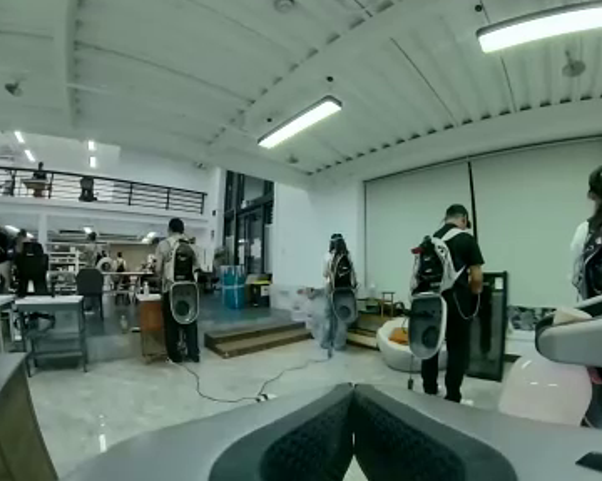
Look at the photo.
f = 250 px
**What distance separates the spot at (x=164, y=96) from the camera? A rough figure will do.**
Its depth is about 101 inches.

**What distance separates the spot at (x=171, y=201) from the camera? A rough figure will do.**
Its depth is about 238 inches.

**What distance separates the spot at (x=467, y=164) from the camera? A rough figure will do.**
Its depth is about 115 inches.

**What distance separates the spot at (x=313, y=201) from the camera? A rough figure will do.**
Its depth is about 190 inches.

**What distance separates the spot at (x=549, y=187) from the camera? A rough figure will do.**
Its depth is about 82 inches.

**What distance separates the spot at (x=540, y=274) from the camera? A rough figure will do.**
Its depth is about 83 inches.

